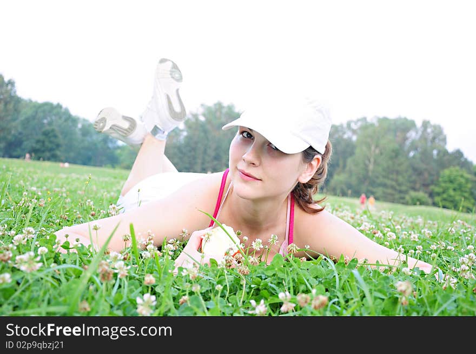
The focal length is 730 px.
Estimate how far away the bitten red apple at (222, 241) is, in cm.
184.1
